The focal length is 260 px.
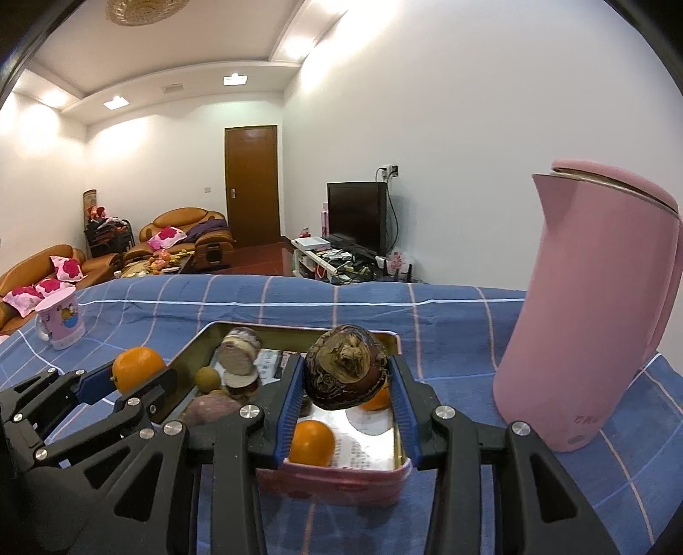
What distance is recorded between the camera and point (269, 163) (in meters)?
3.842

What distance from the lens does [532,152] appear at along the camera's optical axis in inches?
26.97

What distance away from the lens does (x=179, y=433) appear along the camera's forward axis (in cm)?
6.0

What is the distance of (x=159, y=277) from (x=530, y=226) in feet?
3.677

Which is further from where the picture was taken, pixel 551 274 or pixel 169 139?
pixel 169 139

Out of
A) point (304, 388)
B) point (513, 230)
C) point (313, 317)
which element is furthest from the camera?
point (513, 230)

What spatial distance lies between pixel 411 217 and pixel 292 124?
2891 millimetres

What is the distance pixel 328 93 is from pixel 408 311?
2.701 meters

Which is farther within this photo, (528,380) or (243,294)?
(243,294)

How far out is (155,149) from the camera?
285.6cm

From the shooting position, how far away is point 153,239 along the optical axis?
2704 mm

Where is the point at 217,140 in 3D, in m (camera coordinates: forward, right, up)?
(3.319, -2.025, 2.460)

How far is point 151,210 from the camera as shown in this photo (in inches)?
124.63

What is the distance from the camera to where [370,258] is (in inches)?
61.30

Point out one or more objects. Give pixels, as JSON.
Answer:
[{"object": "tall pink kettle", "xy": [598, 308]}]

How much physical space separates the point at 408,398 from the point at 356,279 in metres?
1.336

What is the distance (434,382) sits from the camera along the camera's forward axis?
238 millimetres

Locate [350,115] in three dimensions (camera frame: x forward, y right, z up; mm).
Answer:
(1798, 51, 1467)
